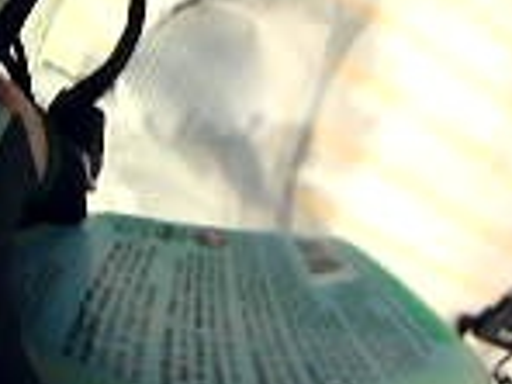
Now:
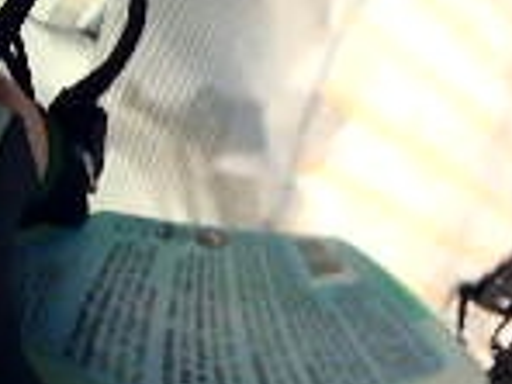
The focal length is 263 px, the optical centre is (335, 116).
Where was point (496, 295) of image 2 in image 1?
[499, 329]
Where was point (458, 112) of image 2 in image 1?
[451, 145]
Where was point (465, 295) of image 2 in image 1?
[464, 328]
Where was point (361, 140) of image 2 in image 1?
[352, 174]
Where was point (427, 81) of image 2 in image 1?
[417, 116]
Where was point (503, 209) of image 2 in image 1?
[507, 242]
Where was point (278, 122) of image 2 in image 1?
[274, 159]
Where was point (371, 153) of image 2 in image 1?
[362, 187]
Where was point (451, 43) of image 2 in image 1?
[442, 76]
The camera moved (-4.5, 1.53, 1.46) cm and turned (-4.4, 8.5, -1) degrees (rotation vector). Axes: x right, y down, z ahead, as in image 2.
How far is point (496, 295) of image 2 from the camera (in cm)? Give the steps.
Match in image 1: (499, 329)
Lens distortion: too large to triangulate
Depth by eye: about 24.8 cm
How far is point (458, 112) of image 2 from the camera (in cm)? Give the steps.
Match in image 1: (451, 145)
Lens distortion: too large to triangulate
Depth by eye: about 24.4 cm
